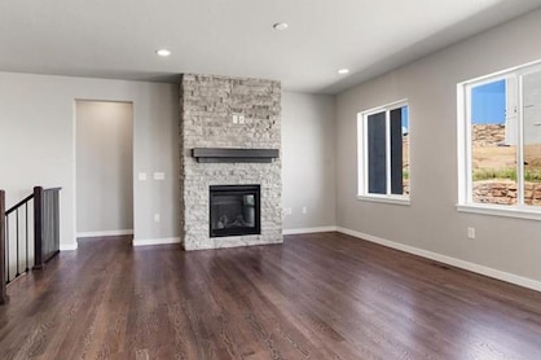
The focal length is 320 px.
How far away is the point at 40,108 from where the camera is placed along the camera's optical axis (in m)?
4.72

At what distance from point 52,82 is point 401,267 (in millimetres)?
5644

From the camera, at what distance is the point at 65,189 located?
15.9 feet

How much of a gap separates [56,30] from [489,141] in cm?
488

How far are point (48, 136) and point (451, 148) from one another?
225 inches

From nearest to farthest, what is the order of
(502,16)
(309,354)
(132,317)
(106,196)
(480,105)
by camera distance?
(309,354) → (132,317) → (502,16) → (480,105) → (106,196)

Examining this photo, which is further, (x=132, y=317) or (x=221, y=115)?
(x=221, y=115)

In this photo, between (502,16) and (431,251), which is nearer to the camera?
(502,16)

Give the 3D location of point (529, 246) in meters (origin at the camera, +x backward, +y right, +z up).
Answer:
(-3.33, 2.50, -0.64)

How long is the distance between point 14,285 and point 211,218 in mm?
2636

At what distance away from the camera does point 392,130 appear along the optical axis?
17.5 feet

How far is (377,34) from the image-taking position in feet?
11.9

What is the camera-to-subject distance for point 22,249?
4637 mm

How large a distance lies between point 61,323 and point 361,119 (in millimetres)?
5269

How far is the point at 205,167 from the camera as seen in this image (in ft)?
16.5

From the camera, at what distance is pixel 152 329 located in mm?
2336

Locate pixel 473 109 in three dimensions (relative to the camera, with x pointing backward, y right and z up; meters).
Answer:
(-3.98, 2.38, 0.84)

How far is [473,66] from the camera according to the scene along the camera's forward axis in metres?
3.81

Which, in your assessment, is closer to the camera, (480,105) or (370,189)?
(480,105)

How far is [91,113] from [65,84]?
1.45 m

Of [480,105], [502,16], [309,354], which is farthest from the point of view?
[480,105]

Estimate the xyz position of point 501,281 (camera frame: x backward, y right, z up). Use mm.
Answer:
(-3530, 2364, -1044)

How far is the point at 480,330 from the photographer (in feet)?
7.94
